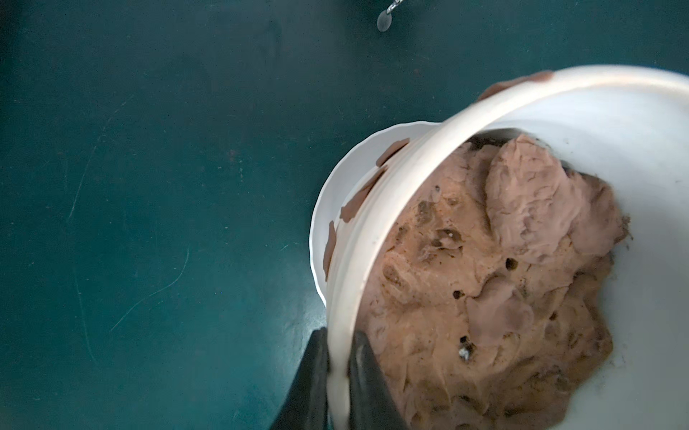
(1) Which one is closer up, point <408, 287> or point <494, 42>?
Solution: point <408, 287>
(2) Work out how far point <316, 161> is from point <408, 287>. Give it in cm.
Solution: ~15.4 cm
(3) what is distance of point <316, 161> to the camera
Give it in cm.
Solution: ~23.8 cm
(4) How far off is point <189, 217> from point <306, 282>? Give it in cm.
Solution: ~12.8 cm
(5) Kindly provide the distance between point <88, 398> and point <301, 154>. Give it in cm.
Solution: ~31.2 cm
